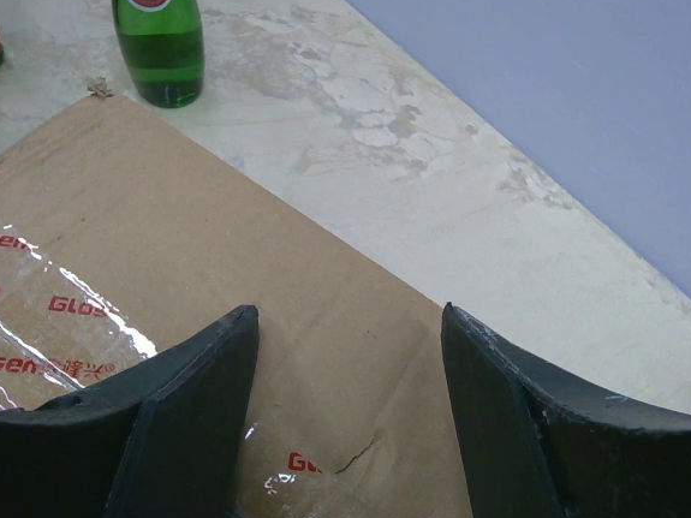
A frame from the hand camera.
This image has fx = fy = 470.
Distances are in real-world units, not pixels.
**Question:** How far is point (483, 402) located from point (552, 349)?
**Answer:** 311 mm

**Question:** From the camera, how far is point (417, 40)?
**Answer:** 504 mm

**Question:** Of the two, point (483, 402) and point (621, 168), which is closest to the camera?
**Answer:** point (483, 402)

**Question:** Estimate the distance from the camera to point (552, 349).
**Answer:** 379 mm

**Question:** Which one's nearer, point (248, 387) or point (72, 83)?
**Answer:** point (248, 387)

